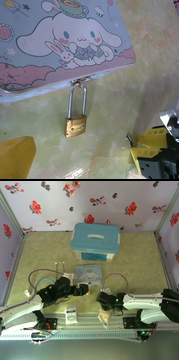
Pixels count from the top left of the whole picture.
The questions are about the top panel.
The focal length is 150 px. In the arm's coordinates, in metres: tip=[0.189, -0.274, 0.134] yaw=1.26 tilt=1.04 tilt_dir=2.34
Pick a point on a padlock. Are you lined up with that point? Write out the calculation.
Padlock: pixel (75, 126)
Where the gripper would land if it went straight down: (47, 137)
Offset right in the image ~ 0.028 m
Offset up in the image ~ 0.015 m
Image right, in the arm's axes = (cos(yaw), sin(yaw)) = (cos(1.26), sin(1.26)) = (0.306, 0.952)
Image up, in the arm's axes = (-sin(yaw), cos(yaw)) = (-0.952, 0.306)
Move = offset right * image right + offset up * image up = 0.028 * (0.306, 0.952) + 0.015 * (-0.952, 0.306) = (-0.006, 0.031) m
Goal = tip + move = (0.189, -0.274) + (-0.006, 0.031) = (0.183, -0.243) m
Distance to move = sqrt((-0.006)**2 + 0.031**2) = 0.032 m
Lined up (within 0.02 m)? 0.032 >= 0.02, so no
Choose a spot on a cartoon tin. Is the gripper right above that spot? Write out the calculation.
Cartoon tin: pixel (61, 44)
Where the gripper would land if it went straight down: (47, 137)
Offset right in the image ~ -0.025 m (measured in the arm's xy plane; from this camera angle, the point appears right of the landing spot)
Offset up in the image ~ 0.084 m
Image right, in the arm's axes = (cos(yaw), sin(yaw)) = (cos(1.26), sin(1.26)) = (0.306, 0.952)
Image up, in the arm's axes = (-sin(yaw), cos(yaw)) = (-0.952, 0.306)
Move = offset right * image right + offset up * image up = -0.025 * (0.306, 0.952) + 0.084 * (-0.952, 0.306) = (-0.088, 0.002) m
Goal = tip + move = (0.189, -0.274) + (-0.088, 0.002) = (0.101, -0.272) m
Distance to move = sqrt((-0.088)**2 + 0.002**2) = 0.088 m
Lined up (within 0.02 m)? 0.088 >= 0.02, so no
